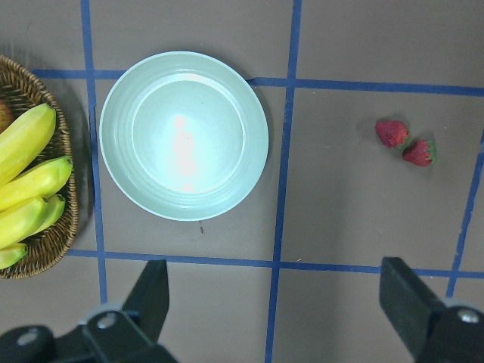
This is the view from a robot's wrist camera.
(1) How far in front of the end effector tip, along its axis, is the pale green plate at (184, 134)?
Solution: Approx. 280 millimeters
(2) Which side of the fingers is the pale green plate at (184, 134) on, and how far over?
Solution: Left by 94 millimeters
